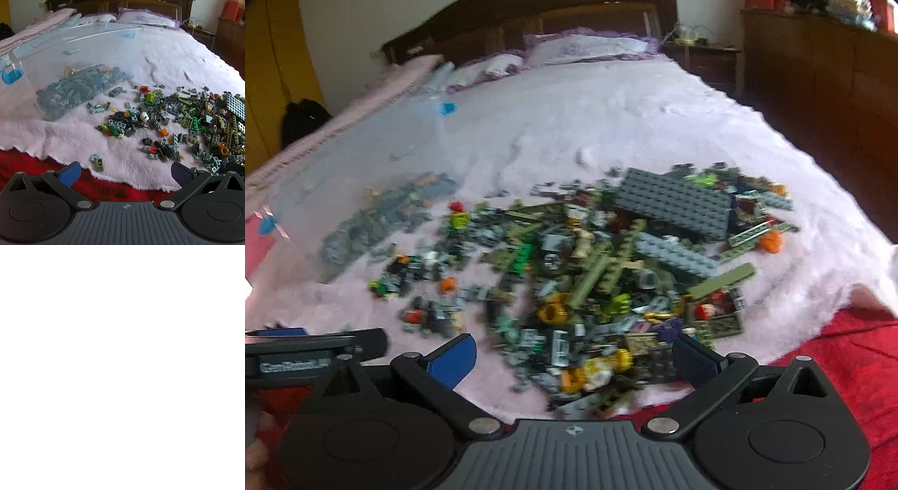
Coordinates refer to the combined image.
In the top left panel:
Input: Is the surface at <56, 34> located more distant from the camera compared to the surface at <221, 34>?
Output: No.
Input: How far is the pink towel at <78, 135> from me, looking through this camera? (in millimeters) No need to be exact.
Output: 233
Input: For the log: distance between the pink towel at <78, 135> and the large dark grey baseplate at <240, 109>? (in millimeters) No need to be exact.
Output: 357
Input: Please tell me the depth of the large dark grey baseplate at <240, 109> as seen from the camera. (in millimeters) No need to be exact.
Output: 246
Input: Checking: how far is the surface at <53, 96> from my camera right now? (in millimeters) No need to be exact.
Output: 227
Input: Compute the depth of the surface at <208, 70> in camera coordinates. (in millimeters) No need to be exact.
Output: 457
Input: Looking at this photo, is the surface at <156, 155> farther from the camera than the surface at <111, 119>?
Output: No.
